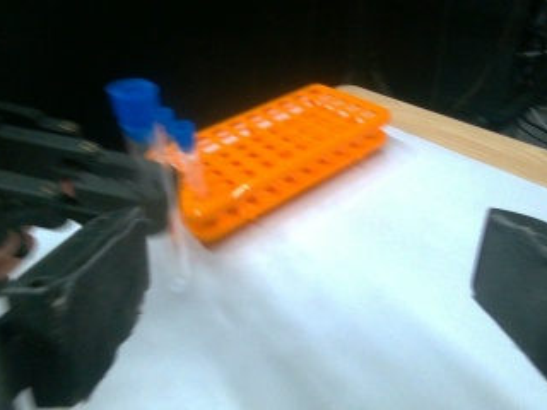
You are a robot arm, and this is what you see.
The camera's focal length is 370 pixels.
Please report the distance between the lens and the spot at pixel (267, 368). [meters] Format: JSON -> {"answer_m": 0.241}
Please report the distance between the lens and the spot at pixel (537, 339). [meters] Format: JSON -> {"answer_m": 0.072}
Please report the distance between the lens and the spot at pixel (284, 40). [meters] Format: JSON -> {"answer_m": 1.315}
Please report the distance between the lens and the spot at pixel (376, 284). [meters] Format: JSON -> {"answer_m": 0.281}
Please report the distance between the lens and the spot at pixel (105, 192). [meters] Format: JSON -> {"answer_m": 0.151}
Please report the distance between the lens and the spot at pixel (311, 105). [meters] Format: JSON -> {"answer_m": 0.433}
